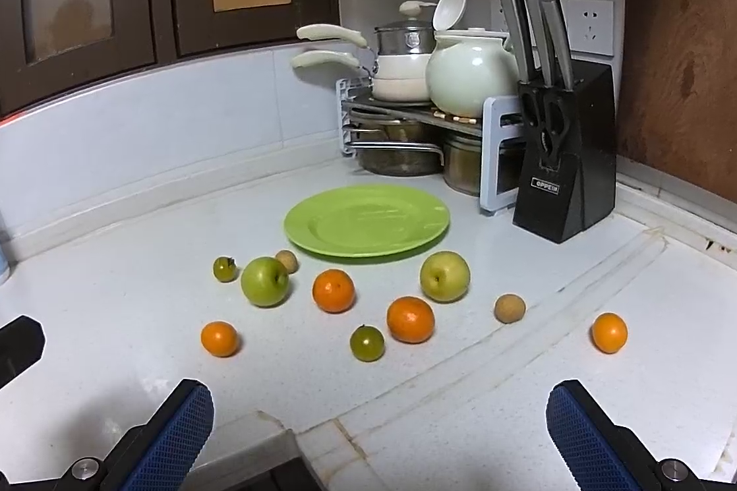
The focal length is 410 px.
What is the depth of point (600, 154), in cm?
46.8
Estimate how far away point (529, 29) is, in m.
0.39
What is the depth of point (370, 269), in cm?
46.3
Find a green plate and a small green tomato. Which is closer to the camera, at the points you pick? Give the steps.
Green plate: at (367, 222), depth: about 56.0 cm
Small green tomato: at (367, 342), depth: about 32.9 cm
Comparison: 32.9 < 56.0
Answer: small green tomato
